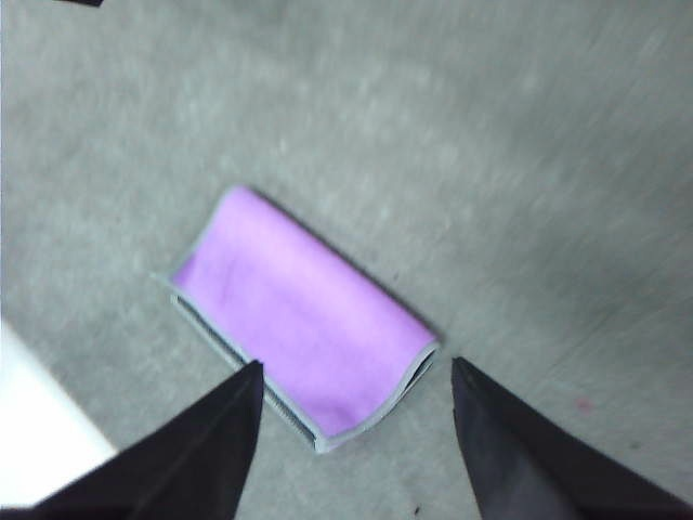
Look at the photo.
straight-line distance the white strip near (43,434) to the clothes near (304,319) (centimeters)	28
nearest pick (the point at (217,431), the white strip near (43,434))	point at (217,431)
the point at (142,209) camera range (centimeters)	49
